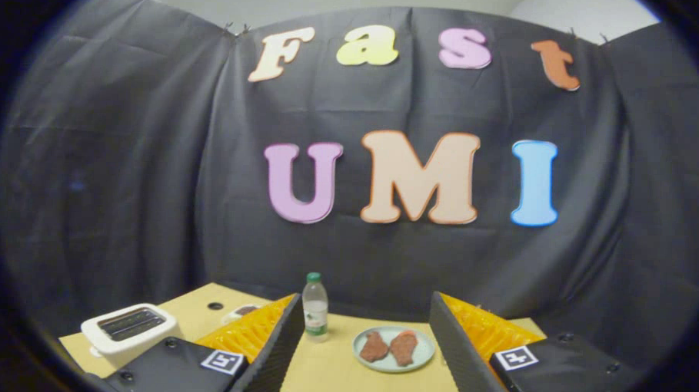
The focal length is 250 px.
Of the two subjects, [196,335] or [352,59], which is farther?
[352,59]

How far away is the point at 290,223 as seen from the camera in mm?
849

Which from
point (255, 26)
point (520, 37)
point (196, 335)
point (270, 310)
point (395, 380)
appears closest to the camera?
point (270, 310)

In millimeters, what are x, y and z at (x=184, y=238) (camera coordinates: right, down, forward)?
(-692, 193, 872)

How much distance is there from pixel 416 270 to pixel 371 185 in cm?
33.7

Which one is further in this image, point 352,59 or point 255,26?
point 255,26

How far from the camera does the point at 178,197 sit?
868 millimetres

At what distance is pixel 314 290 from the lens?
0.55m

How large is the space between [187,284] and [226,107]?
90.5 centimetres

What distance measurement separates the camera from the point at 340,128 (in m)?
0.80

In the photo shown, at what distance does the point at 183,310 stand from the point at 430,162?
0.92 m

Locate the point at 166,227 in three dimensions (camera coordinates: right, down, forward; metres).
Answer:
(-0.735, 0.135, 0.804)

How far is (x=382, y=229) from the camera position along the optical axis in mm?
762

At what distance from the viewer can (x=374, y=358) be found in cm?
45.4

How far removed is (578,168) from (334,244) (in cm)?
88.9

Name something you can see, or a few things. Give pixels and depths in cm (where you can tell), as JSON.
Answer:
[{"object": "white toaster", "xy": [130, 329]}, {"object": "green cap", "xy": [314, 277], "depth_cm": 55.8}, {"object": "pale green plate", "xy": [364, 360], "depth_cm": 43.5}, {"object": "small dish", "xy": [239, 313]}]

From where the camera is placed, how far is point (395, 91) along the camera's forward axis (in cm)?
75.7

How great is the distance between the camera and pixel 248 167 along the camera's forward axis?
0.91 meters
